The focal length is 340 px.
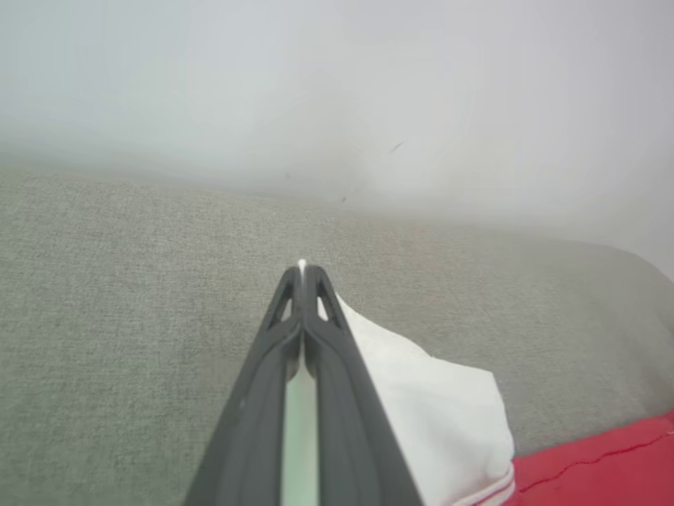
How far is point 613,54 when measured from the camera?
440 millimetres

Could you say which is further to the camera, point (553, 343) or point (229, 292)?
point (553, 343)

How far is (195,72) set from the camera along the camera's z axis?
0.313 meters

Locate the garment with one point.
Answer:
(620, 464)

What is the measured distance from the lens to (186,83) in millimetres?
318

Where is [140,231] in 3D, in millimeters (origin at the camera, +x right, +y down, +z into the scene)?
(-112, -13, 183)

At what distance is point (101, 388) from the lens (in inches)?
4.82

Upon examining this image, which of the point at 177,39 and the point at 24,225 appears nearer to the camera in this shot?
the point at 24,225

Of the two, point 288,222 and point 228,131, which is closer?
point 288,222

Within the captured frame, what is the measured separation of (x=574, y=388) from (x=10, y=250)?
0.363 meters

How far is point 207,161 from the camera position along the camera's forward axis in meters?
0.375

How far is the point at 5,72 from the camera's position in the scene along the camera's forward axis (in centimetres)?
25.9

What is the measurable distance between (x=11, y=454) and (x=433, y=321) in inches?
9.02

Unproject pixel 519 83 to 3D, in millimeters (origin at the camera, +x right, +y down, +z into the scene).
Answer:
(218, -204, 433)

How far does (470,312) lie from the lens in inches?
10.48

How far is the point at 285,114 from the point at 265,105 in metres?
0.024

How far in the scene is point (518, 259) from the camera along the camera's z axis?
1.221 ft

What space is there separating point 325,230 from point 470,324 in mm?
127
